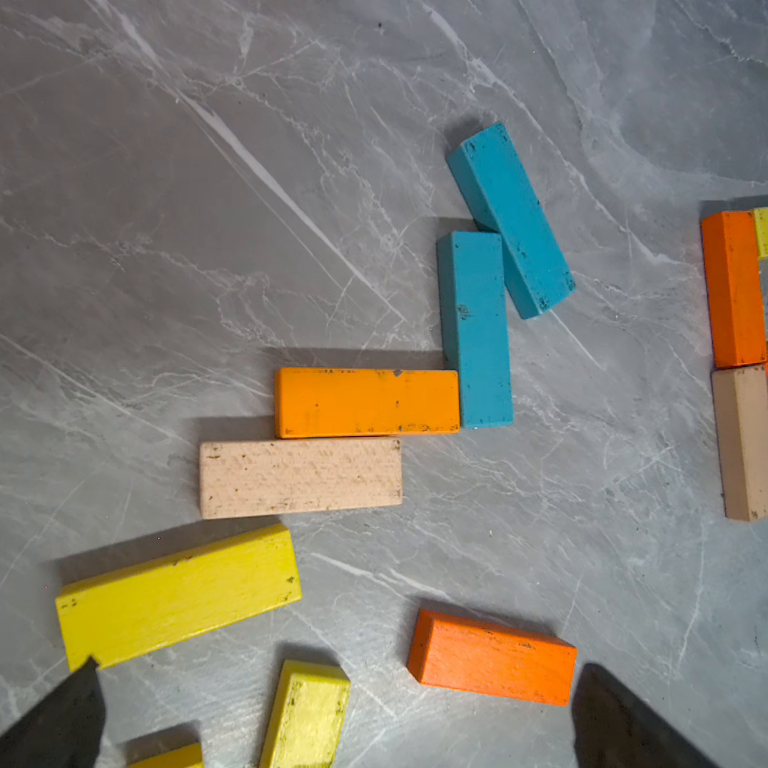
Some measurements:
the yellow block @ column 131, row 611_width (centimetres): 3
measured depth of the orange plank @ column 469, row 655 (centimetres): 23
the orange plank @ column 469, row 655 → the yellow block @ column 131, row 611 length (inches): 6
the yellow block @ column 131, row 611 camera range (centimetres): 18
